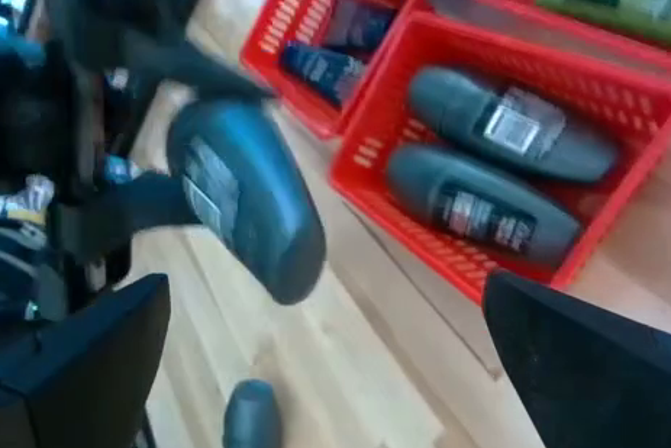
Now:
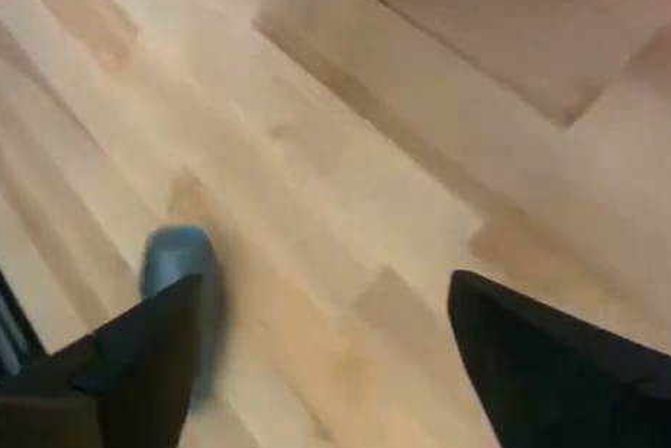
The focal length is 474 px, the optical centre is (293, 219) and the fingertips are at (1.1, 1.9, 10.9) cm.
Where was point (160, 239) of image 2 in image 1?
[243, 391]
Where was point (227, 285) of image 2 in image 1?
[284, 428]
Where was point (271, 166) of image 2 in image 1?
[321, 352]
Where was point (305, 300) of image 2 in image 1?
out of view
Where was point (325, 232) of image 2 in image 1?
[349, 407]
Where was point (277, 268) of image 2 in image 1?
[317, 423]
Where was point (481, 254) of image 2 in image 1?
out of view
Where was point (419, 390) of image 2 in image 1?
out of view
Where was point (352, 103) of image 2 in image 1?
[374, 326]
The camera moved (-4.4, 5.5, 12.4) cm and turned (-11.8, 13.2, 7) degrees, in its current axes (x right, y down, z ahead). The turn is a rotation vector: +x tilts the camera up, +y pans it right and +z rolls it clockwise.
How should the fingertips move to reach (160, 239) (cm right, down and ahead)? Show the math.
Match in image 1: (243, 391)
Lens distortion: small
Without the rotation = (243, 391) rotated by (11.8, -13.2, -7) degrees = (149, 303)
Parallax in y = 303 − 239 = 64 px
Pixels from centre = 303 − 219 = 84 px
Depth = (focal length × move down − pixels from centre × move ahead) ÷ parallax = (474 × 5.5 − 84 × 12.4) ÷ 64 = (2607 − 1041.6) ÷ 64 = 1565.4 ÷ 64 = 24.5 cm
Right of the camera = (x − centre x) × depth ÷ focal length = (160 − 293) × 24.5 ÷ 474 = -6.9 cm
Down from the camera = (y − centre y) × depth ÷ focal length = (239 − 219) × 24.5 ÷ 474 = 1.0 cm
From the fingertips = (right, down, depth) − fingertips = (-6.9, 1.0, 24.5) − (1.1, 1.9, 10.9) = (-8.0, -0.9, 13.6) cm
If I closed now, would that point be between the fingertips? no
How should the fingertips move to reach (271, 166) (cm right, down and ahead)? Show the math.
Match in image 1: (321, 352)
Lens distortion: small
Without the rotation = (321, 352) rotated by (11.8, -13.2, -7) degrees = (222, 254)
Parallax in y = 254 − 166 = 88 px
Pixels from centre = 254 − 219 = 35 px
Depth = (focal length × move down − pixels from centre × move ahead) ÷ parallax = (474 × 5.5 − 35 × 12.4) ÷ 88 = (2607 − 434) ÷ 88 = 2173 ÷ 88 = 24.7 cm
Right of the camera = (x − centre x) × depth ÷ focal length = (271 − 293) × 24.7 ÷ 474 = -1.1 cm
Down from the camera = (y − centre y) × depth ÷ focal length = (166 − 219) × 24.7 ÷ 474 = -2.8 cm
From the fingertips = (right, down, depth) − fingertips = (-1.1, -2.8, 24.7) − (1.1, 1.9, 10.9) = (-2.2, -4.7, 13.8) cm
If I closed now, would that point be between the fingertips? no
